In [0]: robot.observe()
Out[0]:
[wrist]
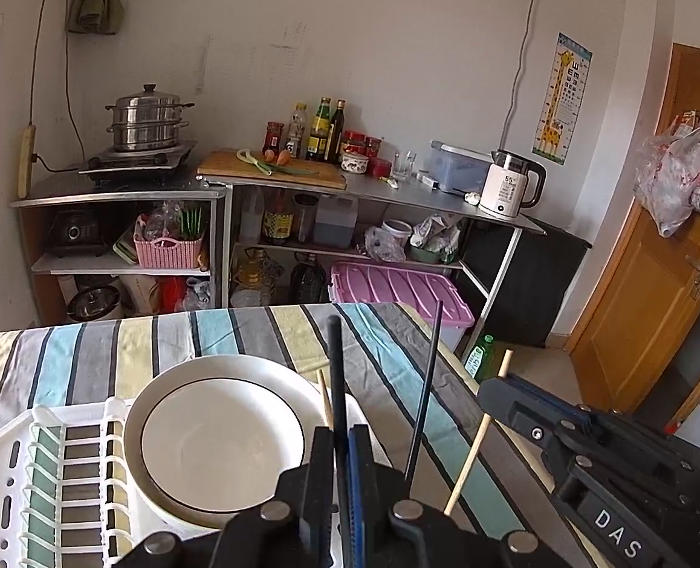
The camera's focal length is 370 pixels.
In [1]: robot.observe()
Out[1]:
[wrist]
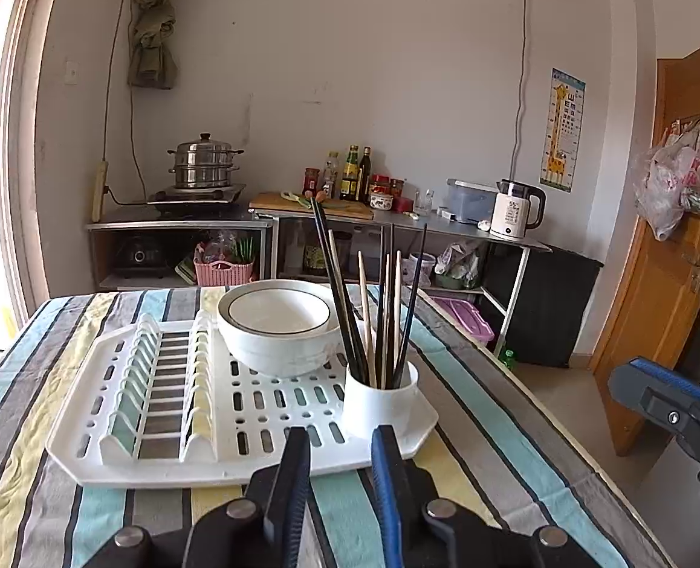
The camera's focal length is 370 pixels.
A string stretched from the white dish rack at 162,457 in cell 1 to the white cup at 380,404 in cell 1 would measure 18.8 centimeters.
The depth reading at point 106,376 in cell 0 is 30.9 centimeters.
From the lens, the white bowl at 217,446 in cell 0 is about 23.1 centimeters away.
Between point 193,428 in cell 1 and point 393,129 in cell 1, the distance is 150.5 centimeters.
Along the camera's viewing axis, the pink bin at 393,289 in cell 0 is 132.8 centimeters out.
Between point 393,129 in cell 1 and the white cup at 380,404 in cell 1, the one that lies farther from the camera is point 393,129 in cell 1.
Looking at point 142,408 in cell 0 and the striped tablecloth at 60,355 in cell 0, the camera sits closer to point 142,408 in cell 0.
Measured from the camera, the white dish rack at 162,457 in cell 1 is 25.0 centimeters away.
